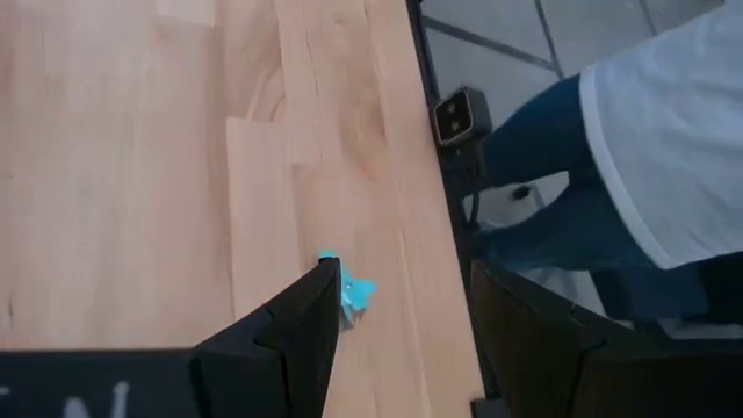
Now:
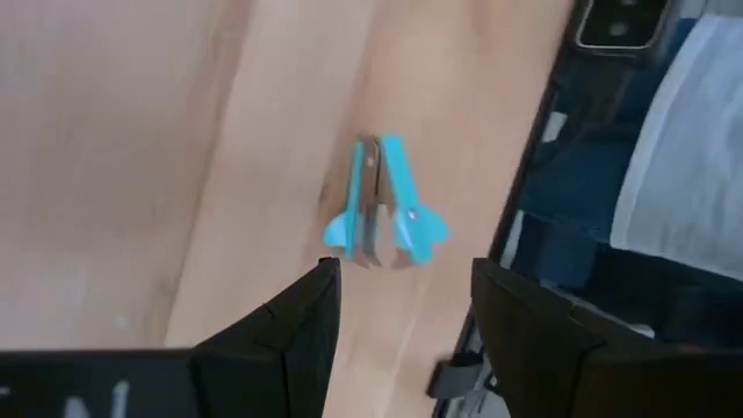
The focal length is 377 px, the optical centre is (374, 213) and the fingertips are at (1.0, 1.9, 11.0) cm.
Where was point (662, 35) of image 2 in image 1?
[474, 117]
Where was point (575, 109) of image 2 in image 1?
[467, 178]
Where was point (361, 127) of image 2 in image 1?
[312, 249]
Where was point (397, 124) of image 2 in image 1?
[336, 240]
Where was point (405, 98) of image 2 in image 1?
[335, 224]
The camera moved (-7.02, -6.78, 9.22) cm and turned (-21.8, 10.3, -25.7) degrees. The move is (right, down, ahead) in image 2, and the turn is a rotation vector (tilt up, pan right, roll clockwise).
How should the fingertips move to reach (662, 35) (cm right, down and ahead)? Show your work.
Same point in image 1: (474, 117)
Lens distortion: small
Corrected for the turn = (474, 117) rotated by (21.8, -10.3, 25.7) degrees = (485, 1)
Disparity in x = 485 − 662 = -177 px
Pixels from centre = 485 − 374 = 111 px
Depth = (focal length × move right − pixels from centre × move ahead) / disparity = (377 × (-7.02) − 111 × 9.22) / (-177) = (-2646.54 − 1023.42) / (-177) = -3669.96 / (-177) = 20.7 cm
Right of the camera ≈ 16.0 cm
Down from the camera ≈ -9.9 cm
From the fingertips = (right, down, depth) − fingertips = (16.0, -9.9, 20.7) − (1.0, 1.9, 11.0) = (15.0, -11.8, 9.7) cm
Would closing now pinch that exact spot? no
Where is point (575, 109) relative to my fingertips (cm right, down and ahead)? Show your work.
Same point in image 1: (467, 178)
Lens distortion: small
Corrected for the turn = (467, 178) rotated by (21.8, -10.3, 25.7) degrees = (444, 63)
Disparity in x = 444 − 575 = -131 px
Pixels from centre = 444 − 374 = 70 px
Depth = (focal length × move right − pixels from centre × move ahead) / disparity = (377 × (-7.02) − 70 × 9.22) / (-131) = (-2646.54 − 645.4) / (-131) = -3291.94 / (-131) = 25.1 cm
Right of the camera = (x − centre x) × depth / focal length = (575 − 374) × 25.1 / 377 = 13.4 cm
Down from the camera = (y − centre y) × depth / focal length = (109 − 213) × 25.1 / 377 = -6.9 cm
From the fingertips = (right, down, depth) − fingertips = (13.4, -6.9, 25.1) − (1.0, 1.9, 11.0) = (12.4, -8.8, 14.1) cm
Would closing now pinch that exact spot? no
